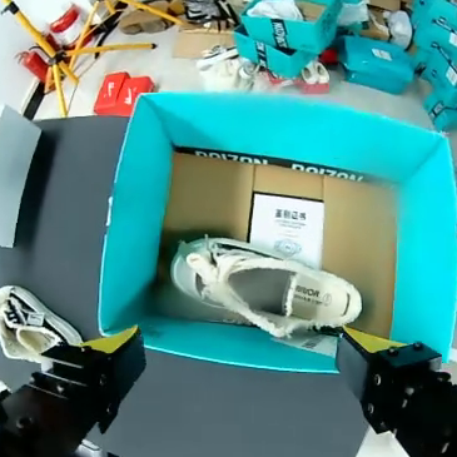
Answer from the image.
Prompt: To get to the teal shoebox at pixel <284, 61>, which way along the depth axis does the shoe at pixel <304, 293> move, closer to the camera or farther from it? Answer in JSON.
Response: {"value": "farther"}

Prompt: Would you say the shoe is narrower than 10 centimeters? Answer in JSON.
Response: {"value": true}

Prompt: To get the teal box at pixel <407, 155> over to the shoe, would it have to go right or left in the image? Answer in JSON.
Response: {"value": "left"}

